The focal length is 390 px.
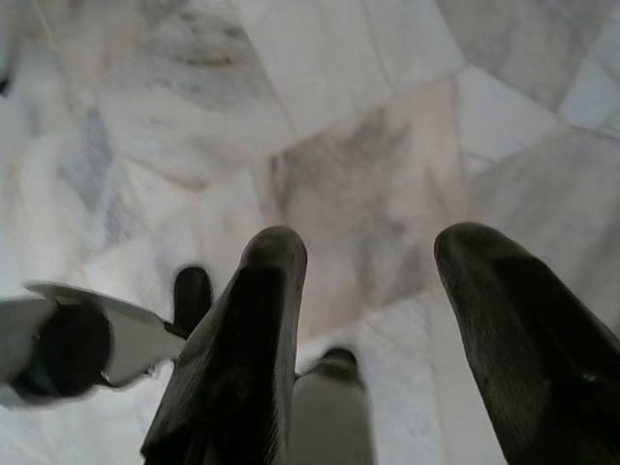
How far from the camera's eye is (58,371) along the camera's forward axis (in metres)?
0.312

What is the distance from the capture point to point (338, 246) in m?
0.644

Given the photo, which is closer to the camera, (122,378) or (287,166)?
(122,378)

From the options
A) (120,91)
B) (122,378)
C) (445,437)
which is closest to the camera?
(122,378)

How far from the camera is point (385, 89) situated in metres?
0.656

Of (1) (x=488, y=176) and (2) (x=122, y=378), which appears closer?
(2) (x=122, y=378)

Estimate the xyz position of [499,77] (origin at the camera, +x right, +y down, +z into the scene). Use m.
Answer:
(0.314, -0.253, 0.636)

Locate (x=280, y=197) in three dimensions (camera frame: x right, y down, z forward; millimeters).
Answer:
(-48, -57, 662)

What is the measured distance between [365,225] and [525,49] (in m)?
0.392

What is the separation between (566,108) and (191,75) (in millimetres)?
637

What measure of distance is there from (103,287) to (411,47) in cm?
67.9

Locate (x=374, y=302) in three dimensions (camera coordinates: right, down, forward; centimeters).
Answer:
(10.6, 11.6, 62.8)

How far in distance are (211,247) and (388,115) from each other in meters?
0.374

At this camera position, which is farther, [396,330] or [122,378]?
[396,330]

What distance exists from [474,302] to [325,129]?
613mm

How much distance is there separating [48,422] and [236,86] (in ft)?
2.232

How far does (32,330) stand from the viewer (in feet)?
0.994

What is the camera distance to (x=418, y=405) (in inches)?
23.86

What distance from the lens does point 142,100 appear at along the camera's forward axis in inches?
27.92

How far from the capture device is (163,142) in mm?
696

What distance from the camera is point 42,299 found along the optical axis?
12.93 inches

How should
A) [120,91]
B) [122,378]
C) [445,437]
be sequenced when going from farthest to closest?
[120,91] > [445,437] > [122,378]

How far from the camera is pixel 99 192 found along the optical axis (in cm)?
70.6
